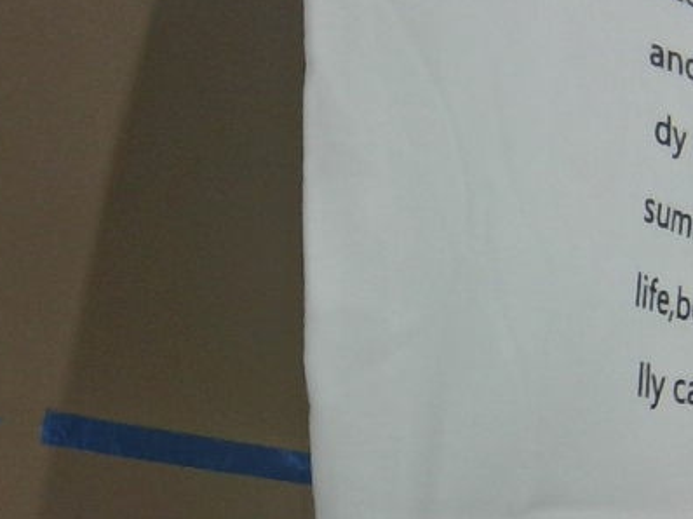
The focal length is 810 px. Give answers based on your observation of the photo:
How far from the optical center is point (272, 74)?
0.785ft

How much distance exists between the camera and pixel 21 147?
22.6 centimetres

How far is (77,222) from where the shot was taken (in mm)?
230

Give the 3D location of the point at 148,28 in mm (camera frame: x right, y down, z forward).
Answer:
(-57, -66, 231)

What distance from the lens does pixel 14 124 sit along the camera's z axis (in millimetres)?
225

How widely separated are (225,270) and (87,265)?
40 mm

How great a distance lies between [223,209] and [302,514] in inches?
3.74

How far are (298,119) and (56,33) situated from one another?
7.3cm

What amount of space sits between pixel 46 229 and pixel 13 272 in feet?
0.050

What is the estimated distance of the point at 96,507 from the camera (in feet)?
0.738

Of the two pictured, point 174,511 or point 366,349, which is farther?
point 174,511

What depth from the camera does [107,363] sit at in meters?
0.232

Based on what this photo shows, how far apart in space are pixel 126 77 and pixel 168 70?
1.2cm

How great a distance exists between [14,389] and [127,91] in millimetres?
90

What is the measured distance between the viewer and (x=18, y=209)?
0.742ft

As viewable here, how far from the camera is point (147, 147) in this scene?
0.767 ft

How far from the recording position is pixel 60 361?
8.92 inches

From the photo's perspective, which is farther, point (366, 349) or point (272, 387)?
point (272, 387)

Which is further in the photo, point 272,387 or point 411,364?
point 272,387

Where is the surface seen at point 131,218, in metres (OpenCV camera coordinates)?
(-0.063, -0.012, 0.234)

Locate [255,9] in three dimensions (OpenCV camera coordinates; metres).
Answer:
(-0.027, -0.073, 0.237)
